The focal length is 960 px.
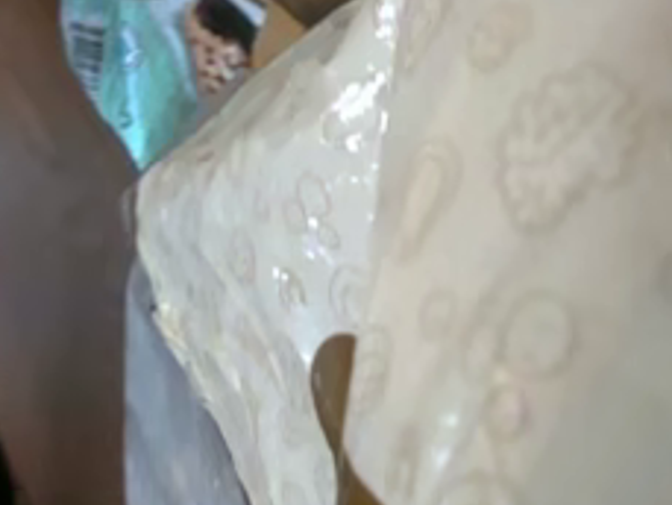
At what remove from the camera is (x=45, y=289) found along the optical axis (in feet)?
1.405

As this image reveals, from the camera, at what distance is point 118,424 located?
345 millimetres

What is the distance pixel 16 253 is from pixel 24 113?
0.070 metres

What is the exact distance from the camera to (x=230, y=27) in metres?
0.222

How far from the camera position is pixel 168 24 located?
0.238m

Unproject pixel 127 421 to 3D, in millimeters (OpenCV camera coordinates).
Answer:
(-72, 59, 330)

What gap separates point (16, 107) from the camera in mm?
456

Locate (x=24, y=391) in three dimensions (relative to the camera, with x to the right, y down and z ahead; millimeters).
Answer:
(-152, 69, 471)

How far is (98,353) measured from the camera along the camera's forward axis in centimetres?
36.2

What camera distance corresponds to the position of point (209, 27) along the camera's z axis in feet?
0.742

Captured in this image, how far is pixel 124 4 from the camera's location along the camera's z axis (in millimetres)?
248

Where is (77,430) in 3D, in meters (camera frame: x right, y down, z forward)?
(-0.105, 0.073, 0.392)

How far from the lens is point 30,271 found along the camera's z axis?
0.448 meters
